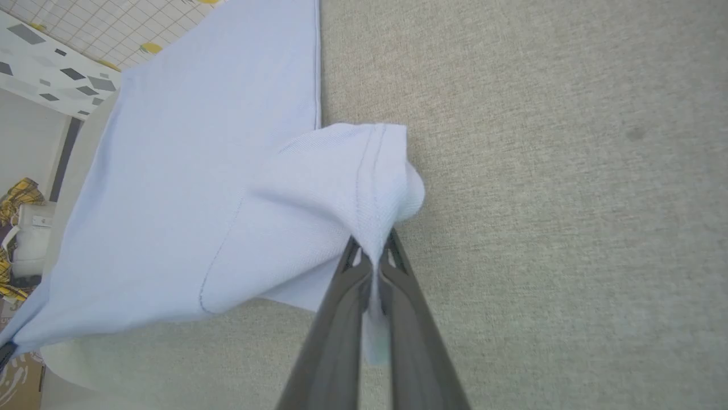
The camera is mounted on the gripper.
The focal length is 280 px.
camera range to the point at 228,297	20 cm
camera-nearest of the point at 177,356 and the point at 625,366	the point at 625,366
spatial distance the point at 177,356 to the point at 518,249	30 cm
the point at 518,249 distance from viewpoint	15 cm
